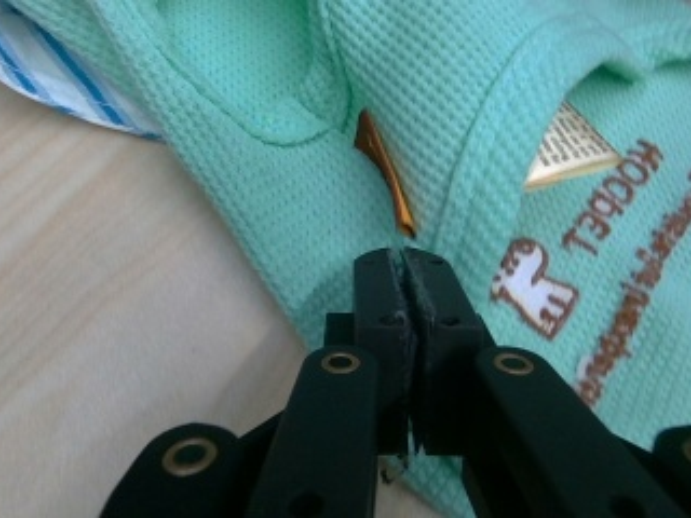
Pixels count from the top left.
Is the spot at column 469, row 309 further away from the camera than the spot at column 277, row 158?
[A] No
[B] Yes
A

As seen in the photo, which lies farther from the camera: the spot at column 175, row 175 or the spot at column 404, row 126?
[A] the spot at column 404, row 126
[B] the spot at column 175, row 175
B

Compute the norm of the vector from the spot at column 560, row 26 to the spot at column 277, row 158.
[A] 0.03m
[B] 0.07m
B

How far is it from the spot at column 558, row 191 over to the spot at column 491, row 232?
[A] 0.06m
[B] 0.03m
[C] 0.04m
B

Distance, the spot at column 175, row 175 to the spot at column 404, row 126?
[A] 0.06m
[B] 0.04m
A

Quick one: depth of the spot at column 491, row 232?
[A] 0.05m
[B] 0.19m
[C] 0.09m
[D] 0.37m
C

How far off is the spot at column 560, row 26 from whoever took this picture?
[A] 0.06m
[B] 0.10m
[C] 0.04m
B

